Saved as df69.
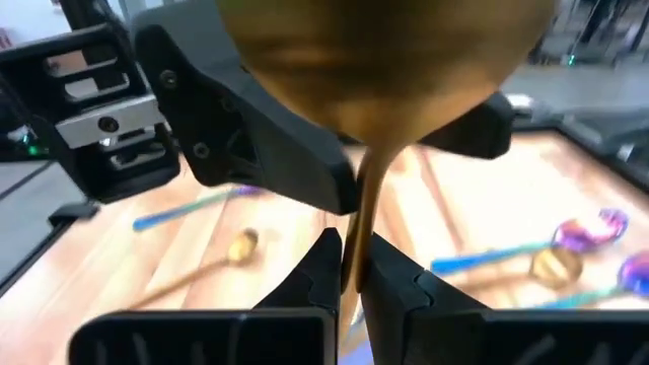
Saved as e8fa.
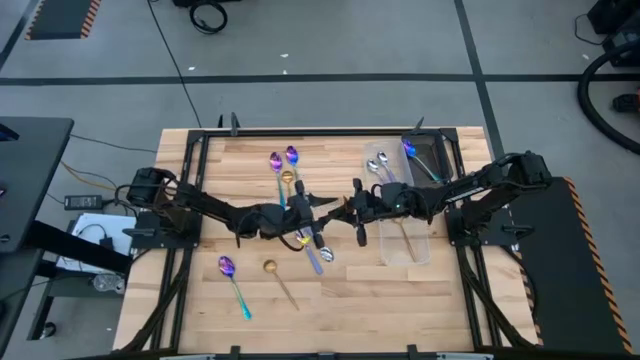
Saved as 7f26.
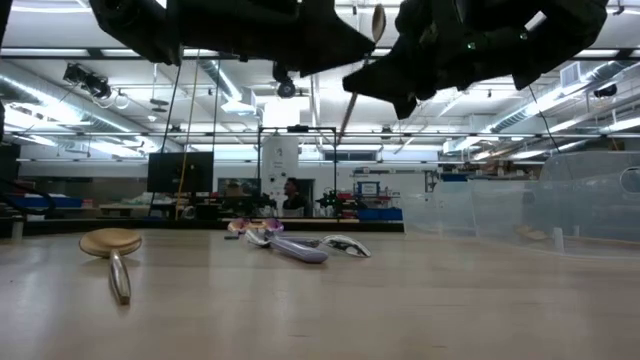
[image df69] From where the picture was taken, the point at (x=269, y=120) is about 9 centimetres away.
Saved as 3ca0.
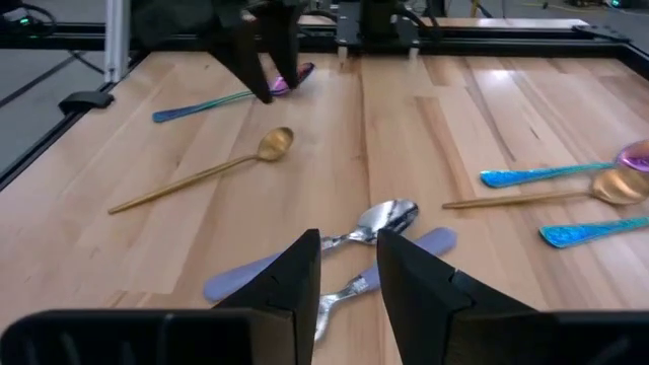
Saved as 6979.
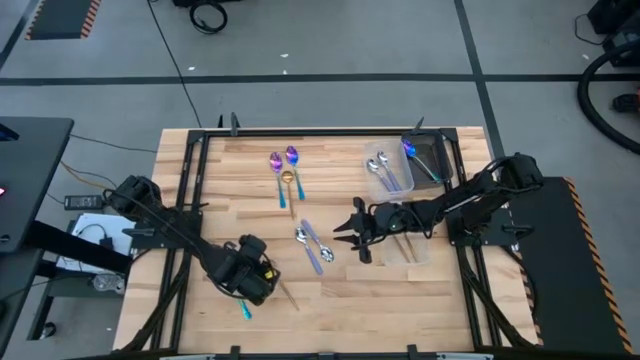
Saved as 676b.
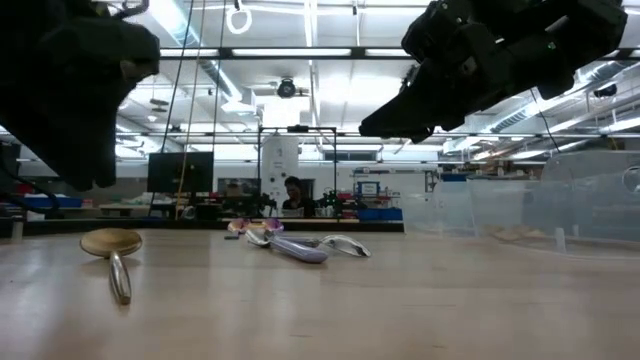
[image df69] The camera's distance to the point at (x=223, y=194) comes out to 47 centimetres.
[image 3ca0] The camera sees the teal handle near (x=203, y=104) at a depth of 41 centimetres.
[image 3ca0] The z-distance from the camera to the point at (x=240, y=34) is 25 centimetres.
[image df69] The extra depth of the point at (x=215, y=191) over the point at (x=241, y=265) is 13 centimetres.
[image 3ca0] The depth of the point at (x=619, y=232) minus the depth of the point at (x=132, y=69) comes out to -23 centimetres.
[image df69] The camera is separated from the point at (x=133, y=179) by 14 centimetres.
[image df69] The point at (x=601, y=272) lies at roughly 31 centimetres from the camera.
